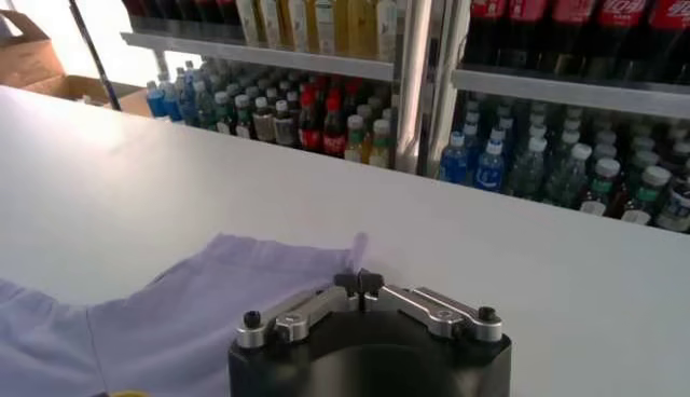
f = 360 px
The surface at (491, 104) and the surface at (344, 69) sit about 15.9 inches from each other.
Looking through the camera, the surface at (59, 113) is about 17.3 inches away.
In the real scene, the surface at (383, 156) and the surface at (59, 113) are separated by 25.7 inches, point to point.
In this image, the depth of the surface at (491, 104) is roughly 36.7 inches.
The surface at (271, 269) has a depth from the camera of 9.5 inches.
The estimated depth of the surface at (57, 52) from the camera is 90.1 inches.
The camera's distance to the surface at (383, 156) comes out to 36.1 inches.
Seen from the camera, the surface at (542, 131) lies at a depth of 30.6 inches.
